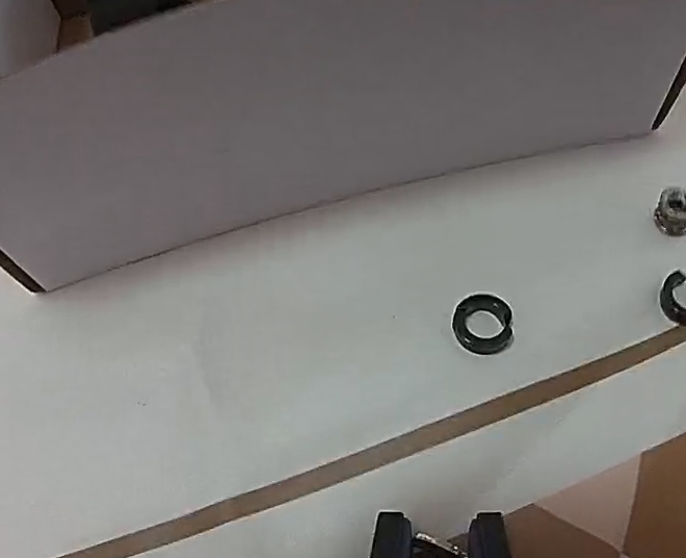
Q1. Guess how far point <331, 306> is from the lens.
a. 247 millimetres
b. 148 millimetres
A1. b. 148 millimetres

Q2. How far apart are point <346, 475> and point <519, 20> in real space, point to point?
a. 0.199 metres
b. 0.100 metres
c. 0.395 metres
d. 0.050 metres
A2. b. 0.100 metres

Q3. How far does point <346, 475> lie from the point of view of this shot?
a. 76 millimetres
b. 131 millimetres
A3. b. 131 millimetres

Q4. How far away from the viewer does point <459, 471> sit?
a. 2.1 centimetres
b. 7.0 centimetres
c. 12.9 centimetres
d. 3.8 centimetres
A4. c. 12.9 centimetres

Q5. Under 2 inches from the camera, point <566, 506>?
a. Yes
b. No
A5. b. No

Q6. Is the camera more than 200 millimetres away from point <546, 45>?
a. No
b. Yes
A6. a. No

